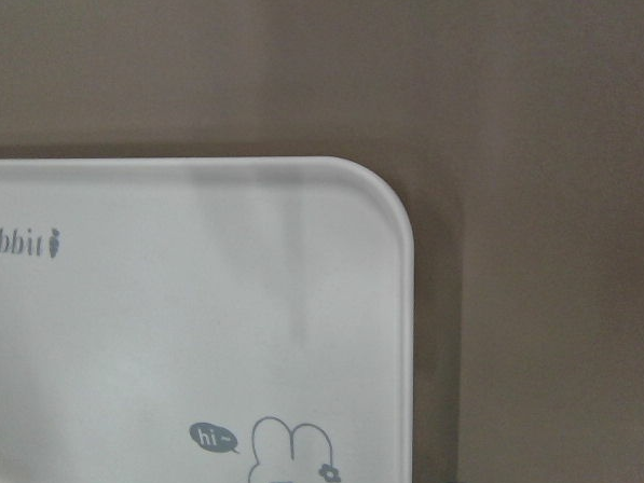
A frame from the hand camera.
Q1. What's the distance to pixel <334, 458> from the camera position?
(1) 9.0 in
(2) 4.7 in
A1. 1

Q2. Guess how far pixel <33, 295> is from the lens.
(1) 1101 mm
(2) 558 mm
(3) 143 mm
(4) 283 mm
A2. 4

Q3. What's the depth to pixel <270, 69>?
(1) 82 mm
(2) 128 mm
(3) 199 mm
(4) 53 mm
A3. 3

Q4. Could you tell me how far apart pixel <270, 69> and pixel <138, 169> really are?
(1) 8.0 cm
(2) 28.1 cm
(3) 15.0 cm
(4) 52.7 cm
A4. 1

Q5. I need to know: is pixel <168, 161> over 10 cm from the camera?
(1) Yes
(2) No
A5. 1

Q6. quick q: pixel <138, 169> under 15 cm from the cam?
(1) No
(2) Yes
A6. 1

